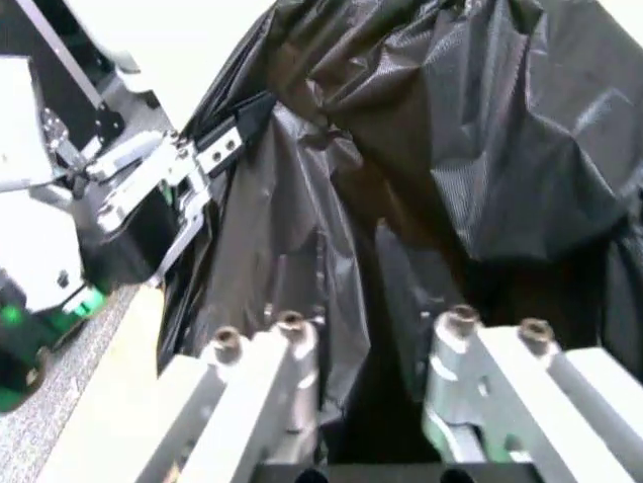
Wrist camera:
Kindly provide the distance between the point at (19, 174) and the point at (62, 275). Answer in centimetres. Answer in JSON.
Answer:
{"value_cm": 3.7}
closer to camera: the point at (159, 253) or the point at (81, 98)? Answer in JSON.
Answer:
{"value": "point at (159, 253)"}
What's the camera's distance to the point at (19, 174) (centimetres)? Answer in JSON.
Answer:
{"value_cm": 14.1}
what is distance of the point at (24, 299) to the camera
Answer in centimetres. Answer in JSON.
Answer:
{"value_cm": 14.6}
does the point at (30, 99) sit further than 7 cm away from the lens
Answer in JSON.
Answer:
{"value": true}
